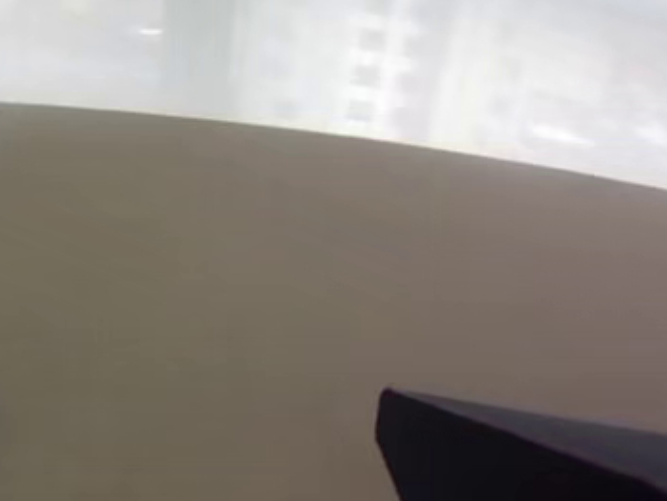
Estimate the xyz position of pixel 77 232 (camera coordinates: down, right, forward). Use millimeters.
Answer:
(-11, -156, 383)

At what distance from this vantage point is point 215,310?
1.131 feet

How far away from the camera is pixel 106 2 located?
0.69m

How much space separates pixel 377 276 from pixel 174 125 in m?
0.25

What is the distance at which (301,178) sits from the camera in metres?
0.49

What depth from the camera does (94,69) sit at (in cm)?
73.1

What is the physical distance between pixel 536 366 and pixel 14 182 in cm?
36.0

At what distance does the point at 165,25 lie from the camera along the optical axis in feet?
2.33

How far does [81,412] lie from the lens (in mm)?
266

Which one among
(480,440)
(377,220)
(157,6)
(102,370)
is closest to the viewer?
(480,440)

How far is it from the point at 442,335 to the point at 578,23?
1.818 ft

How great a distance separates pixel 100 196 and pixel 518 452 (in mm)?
398

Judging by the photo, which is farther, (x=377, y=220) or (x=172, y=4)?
(x=172, y=4)

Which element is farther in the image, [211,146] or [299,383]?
[211,146]

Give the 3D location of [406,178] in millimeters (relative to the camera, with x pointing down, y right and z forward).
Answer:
(-57, 60, 530)

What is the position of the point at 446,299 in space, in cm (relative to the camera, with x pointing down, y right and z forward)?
(2.9, 6.9, 39.3)

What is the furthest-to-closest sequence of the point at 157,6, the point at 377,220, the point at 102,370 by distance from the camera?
the point at 157,6
the point at 377,220
the point at 102,370

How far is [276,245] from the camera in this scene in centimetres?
40.9

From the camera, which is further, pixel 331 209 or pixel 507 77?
pixel 507 77

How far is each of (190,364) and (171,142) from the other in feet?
0.85

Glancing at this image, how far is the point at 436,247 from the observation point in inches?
17.40

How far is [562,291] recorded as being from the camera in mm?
424

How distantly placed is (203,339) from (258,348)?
0.03m
